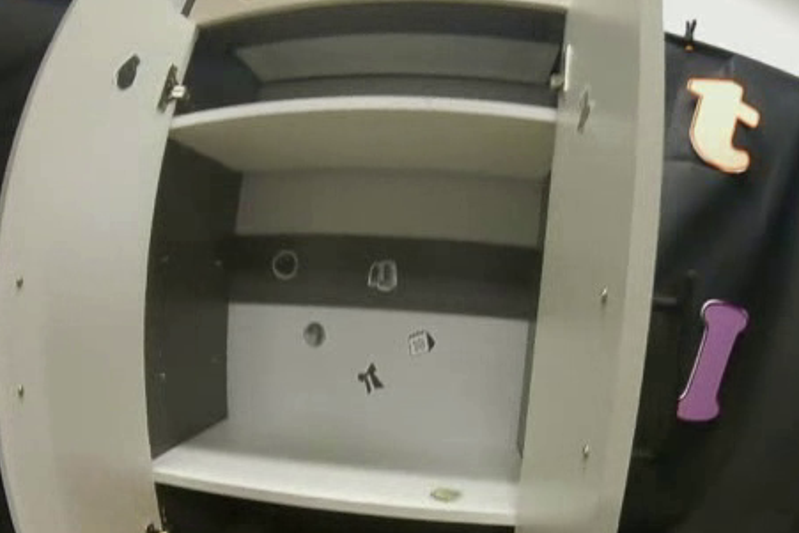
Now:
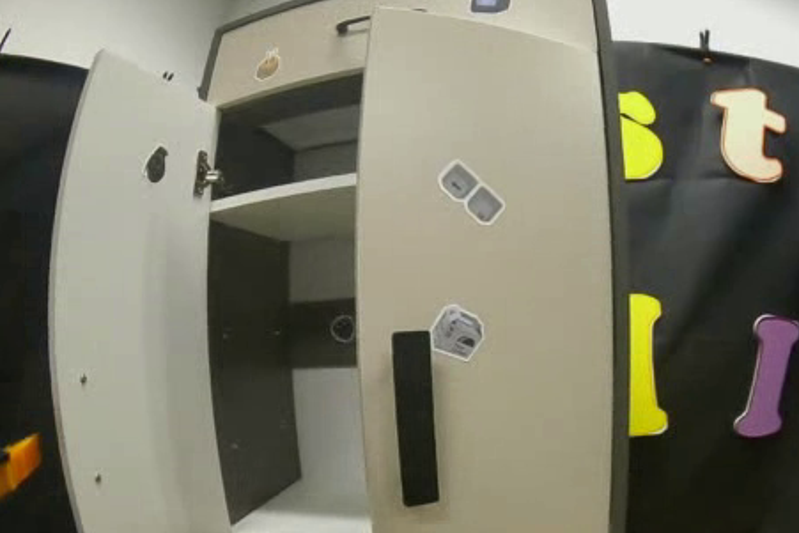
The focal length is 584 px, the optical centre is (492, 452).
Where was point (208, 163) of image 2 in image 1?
[177, 78]
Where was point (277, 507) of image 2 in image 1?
[202, 444]
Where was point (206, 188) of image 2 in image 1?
[170, 103]
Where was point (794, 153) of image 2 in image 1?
[764, 148]
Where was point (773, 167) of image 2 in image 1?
[741, 158]
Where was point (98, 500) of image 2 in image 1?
[18, 414]
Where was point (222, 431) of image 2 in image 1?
[151, 358]
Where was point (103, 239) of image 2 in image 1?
[63, 144]
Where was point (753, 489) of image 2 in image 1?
[684, 472]
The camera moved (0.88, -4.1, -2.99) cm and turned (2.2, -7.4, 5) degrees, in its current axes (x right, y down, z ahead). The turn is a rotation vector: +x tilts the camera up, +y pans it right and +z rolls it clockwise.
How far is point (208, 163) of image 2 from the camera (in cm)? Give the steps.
Match in image 1: (177, 78)
Lens distortion: too large to triangulate
Estimated depth ≈ 63.1 cm
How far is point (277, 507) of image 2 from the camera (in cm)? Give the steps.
Match in image 1: (202, 444)
Lens distortion: too large to triangulate
Estimated depth ≈ 85.1 cm
